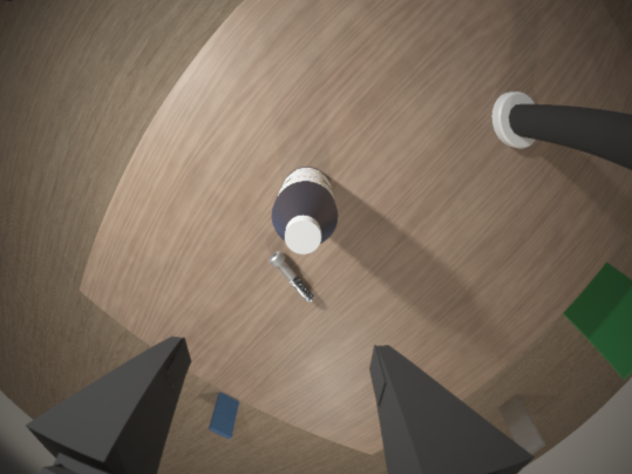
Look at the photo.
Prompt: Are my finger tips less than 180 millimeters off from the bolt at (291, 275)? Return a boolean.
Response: false

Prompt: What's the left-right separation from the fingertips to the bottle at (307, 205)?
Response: Compared with the fingertips, the bottle at (307, 205) sits off to the side by 0.010 meters right.

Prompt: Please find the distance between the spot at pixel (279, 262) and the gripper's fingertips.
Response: The gap between the jaw tips and the spot at pixel (279, 262) is about 0.332 meters.

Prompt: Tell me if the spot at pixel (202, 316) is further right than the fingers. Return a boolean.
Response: false

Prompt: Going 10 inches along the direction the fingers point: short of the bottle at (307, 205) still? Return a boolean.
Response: false

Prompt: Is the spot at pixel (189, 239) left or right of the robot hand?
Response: The side of the gripper that the spot at pixel (189, 239) is on is the left.

